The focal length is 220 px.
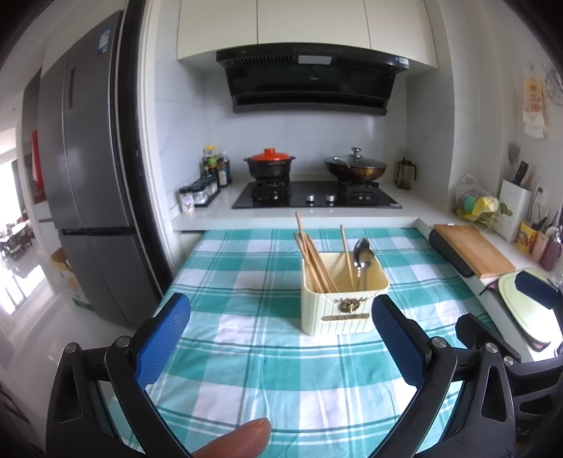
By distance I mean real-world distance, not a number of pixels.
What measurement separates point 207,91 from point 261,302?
125.0cm

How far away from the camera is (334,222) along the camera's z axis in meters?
0.805

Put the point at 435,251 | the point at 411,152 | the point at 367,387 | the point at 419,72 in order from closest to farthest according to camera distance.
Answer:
the point at 367,387, the point at 435,251, the point at 419,72, the point at 411,152

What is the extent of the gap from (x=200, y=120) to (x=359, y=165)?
90.0 cm

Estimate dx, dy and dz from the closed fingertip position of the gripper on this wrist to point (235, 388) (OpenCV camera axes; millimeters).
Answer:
(-77, 237, 175)

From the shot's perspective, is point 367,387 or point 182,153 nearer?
point 367,387

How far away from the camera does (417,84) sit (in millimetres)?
845

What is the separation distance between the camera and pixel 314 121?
115.2 cm

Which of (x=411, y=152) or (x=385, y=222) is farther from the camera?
(x=411, y=152)

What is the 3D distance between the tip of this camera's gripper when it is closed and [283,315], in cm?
36.6

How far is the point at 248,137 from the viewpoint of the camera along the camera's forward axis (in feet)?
3.974

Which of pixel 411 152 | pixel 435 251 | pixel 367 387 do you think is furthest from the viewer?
pixel 411 152

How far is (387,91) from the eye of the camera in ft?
2.947

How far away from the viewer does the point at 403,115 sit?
1080 millimetres

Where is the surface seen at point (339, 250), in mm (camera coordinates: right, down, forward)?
(196, 56, 696)

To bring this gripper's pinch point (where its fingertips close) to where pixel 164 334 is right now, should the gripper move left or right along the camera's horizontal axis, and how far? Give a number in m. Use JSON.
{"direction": "left", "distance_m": 0.051}

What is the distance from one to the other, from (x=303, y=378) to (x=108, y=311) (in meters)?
1.509

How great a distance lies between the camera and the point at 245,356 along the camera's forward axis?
370 mm

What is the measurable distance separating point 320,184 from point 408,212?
1.711ft

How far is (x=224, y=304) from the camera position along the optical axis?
1.628ft

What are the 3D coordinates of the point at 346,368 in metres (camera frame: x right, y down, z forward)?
(0.123, 0.250, 0.333)

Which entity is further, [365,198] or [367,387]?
[365,198]

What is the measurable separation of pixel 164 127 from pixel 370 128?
1131 mm

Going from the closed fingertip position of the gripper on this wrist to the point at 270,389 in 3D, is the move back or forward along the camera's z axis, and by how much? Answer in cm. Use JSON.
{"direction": "forward", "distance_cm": 17.6}

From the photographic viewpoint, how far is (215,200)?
39.93 inches

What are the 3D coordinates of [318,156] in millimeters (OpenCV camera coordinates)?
(237, -467, 1248)

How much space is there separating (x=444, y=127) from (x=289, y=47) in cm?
81.0
